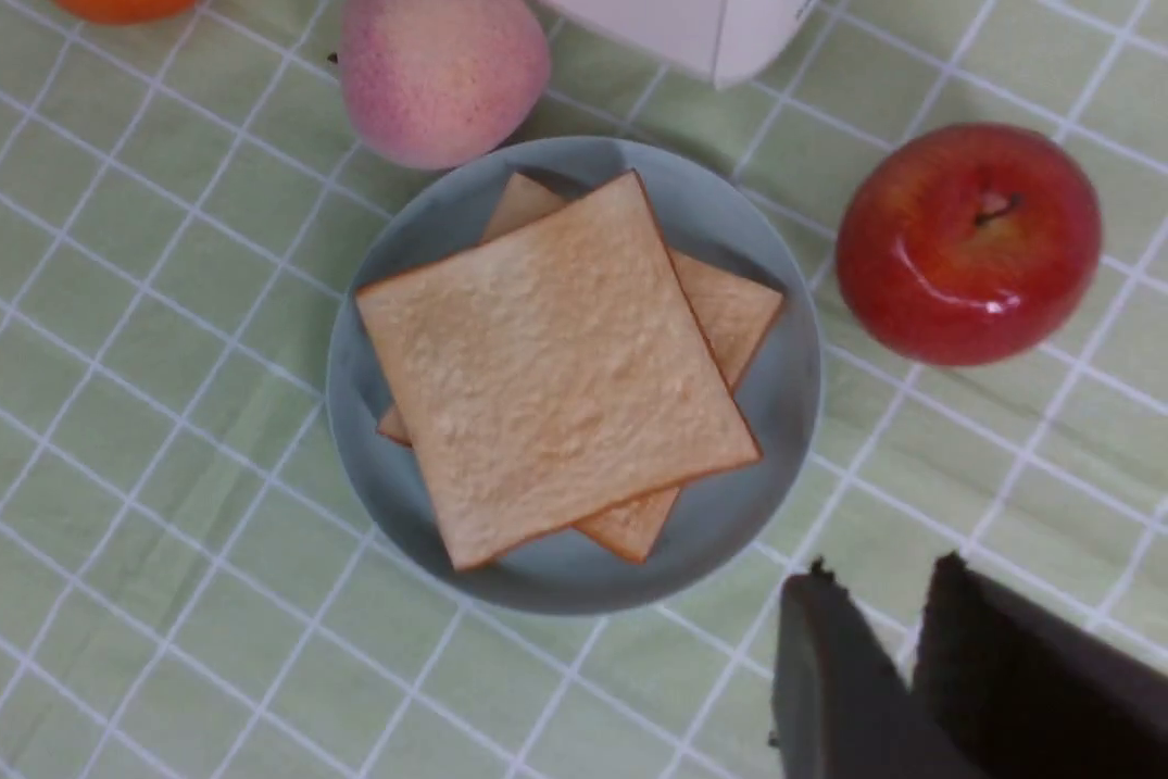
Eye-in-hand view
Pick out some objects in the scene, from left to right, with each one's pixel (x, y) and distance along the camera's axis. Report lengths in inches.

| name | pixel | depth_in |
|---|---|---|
| pink peach | [427, 84] | 13.6 |
| bread slice | [553, 373] | 14.0 |
| gray plate | [700, 213] | 15.0 |
| bread slice | [735, 313] | 14.3 |
| red apple | [968, 244] | 12.0 |

